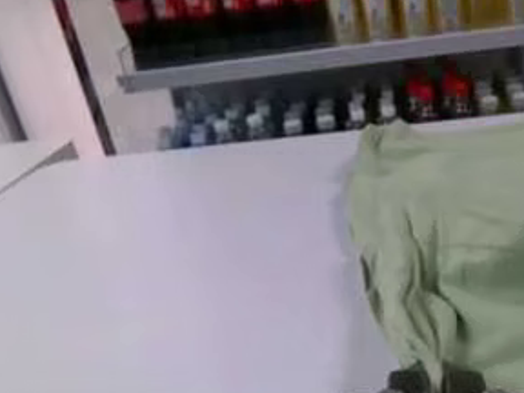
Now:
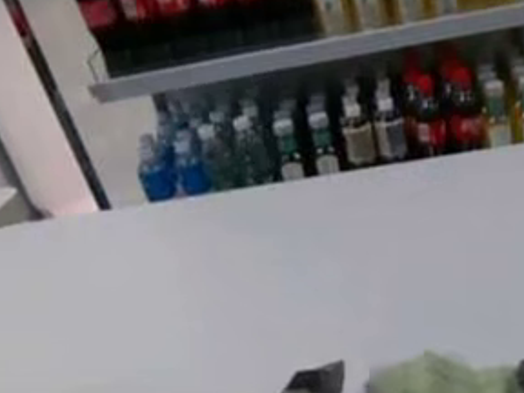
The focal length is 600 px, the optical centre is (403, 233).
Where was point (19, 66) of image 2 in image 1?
[46, 61]
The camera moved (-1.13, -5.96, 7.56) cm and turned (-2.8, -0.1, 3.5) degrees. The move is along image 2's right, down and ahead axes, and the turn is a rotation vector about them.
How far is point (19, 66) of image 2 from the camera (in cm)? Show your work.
Match in image 1: (46, 61)
Lens distortion: too large to triangulate
Estimated depth ≈ 159.7 cm
